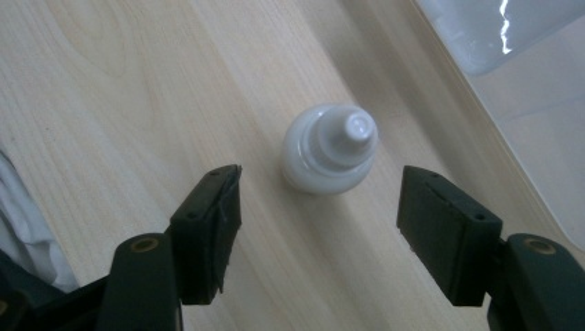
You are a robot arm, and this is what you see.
Give me the difference in range between the small white bottle at (x=331, y=146) and the spot at pixel (x=233, y=186), the first being farther.
Answer:
2.3 cm
Out of the spot at pixel (x=73, y=21) and the spot at pixel (x=451, y=192), which is closer in?
Answer:
the spot at pixel (x=451, y=192)
Given 8 cm, is the spot at pixel (x=260, y=83) nearer the camera than that? Answer yes or no.
Answer:
no
What's the depth of the spot at pixel (x=174, y=88) in this frame?
Answer:
14.5 cm
For the log: distance between the small white bottle at (x=331, y=146) and the spot at pixel (x=260, y=83)?
Answer:
5.7 cm
Based on this photo, what's the distance between the spot at pixel (x=174, y=88) and the spot at pixel (x=233, y=186)?
Answer:
8.0 cm
Estimate the camera's range to the spot at pixel (x=193, y=177).
Answer:
14.3 cm
